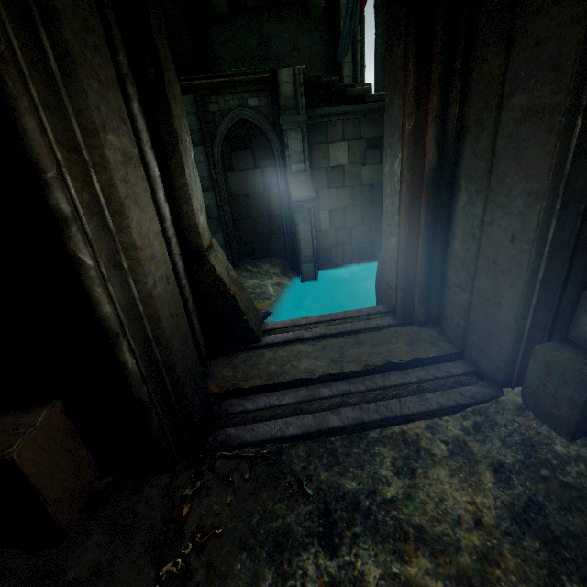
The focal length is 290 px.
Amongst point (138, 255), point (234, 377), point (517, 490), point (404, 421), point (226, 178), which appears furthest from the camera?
point (226, 178)

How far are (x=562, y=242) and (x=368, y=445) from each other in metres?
1.89

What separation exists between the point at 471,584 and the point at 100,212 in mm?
2583

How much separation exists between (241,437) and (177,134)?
258 cm

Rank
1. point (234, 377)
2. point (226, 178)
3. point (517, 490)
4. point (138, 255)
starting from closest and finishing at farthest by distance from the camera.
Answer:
1. point (138, 255)
2. point (517, 490)
3. point (234, 377)
4. point (226, 178)

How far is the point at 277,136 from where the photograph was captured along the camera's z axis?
8766 mm

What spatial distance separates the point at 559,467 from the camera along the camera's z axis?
177 cm

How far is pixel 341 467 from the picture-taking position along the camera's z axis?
203 cm

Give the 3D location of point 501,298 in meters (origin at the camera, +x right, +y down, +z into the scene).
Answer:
(1.60, 0.04, 2.25)

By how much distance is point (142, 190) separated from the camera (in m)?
1.83

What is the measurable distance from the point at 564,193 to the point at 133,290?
261 cm

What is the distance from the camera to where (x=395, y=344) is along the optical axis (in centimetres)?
308

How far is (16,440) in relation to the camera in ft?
4.63

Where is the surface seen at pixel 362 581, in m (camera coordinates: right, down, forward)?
(0.34, 1.42, 1.45)

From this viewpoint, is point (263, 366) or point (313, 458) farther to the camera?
point (263, 366)

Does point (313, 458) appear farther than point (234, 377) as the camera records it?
No

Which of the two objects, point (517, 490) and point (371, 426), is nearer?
point (517, 490)

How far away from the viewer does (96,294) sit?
59.6 inches

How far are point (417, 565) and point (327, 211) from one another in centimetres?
952

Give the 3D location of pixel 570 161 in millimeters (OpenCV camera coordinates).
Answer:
(1588, -756, 1686)

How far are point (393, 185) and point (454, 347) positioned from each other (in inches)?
72.4

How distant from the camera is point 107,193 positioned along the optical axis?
1.50m

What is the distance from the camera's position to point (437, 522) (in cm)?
167
